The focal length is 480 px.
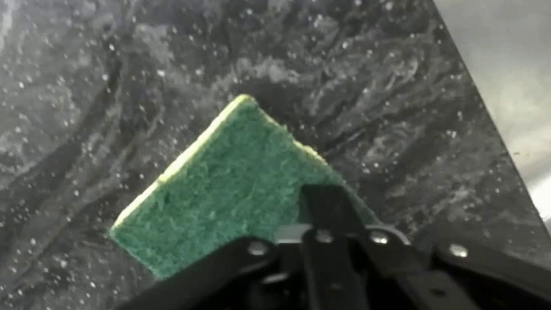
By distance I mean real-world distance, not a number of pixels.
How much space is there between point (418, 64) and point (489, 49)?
17.6cm

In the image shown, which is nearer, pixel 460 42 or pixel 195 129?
pixel 195 129

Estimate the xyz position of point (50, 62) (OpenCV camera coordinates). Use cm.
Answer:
(-8.0, -3.3, 16.5)

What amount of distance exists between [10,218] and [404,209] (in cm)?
15.4

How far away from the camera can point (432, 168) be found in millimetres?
188

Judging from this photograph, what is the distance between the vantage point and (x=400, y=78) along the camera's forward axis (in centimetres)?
17.8

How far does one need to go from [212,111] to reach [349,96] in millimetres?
50

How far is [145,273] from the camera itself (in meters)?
0.191

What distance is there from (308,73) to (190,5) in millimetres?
48

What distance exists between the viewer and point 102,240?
0.185m

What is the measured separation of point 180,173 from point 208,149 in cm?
1.3

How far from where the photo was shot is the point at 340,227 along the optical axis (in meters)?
0.137

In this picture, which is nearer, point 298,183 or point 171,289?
point 171,289

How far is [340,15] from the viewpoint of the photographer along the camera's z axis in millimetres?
169

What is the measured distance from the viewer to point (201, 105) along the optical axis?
174 millimetres

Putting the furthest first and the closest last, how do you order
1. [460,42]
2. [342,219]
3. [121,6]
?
[460,42] → [121,6] → [342,219]

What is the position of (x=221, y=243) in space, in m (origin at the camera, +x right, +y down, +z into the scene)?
(-0.020, 0.033, 0.178)

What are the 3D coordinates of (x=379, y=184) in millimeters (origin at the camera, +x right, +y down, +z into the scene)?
(40, 11, 188)

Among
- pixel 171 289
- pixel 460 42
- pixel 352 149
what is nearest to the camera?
pixel 171 289

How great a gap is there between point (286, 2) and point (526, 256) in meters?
0.141

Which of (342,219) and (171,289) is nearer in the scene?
(171,289)

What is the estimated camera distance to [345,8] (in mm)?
169

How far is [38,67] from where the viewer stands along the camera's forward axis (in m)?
0.165
